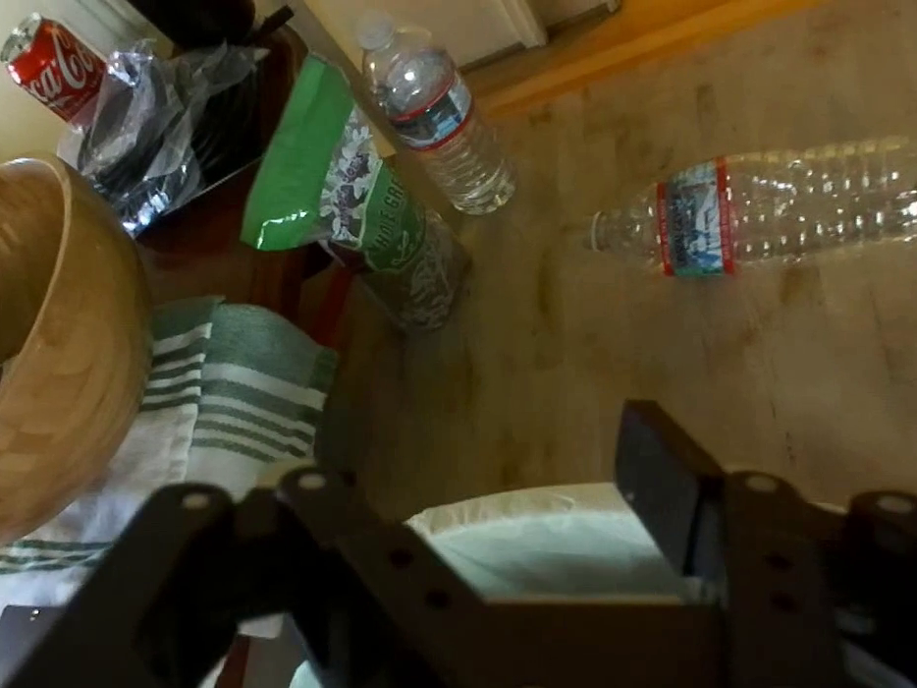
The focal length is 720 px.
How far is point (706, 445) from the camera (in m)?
0.45
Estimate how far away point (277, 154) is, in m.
0.46
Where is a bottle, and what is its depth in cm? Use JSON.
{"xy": [419, 89], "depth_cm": 50.4}
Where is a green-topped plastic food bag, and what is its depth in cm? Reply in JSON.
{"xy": [332, 198], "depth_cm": 47.7}
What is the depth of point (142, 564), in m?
0.10
